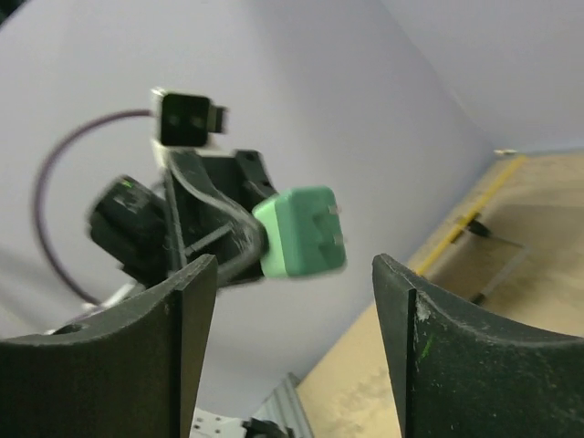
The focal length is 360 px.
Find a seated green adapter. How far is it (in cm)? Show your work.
Location: (298, 218)
Endpoints: (292, 189), (305, 275)
Apparent span = √((305 − 292)² + (275 − 189)²) = 87 px
Actual span ≈ 3.9 cm
Distance = focal length × actual span / apparent span = 360 × 3.9 / 87 = 16.1 cm
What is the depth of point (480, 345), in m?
0.063
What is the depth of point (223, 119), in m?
0.296
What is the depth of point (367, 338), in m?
0.727
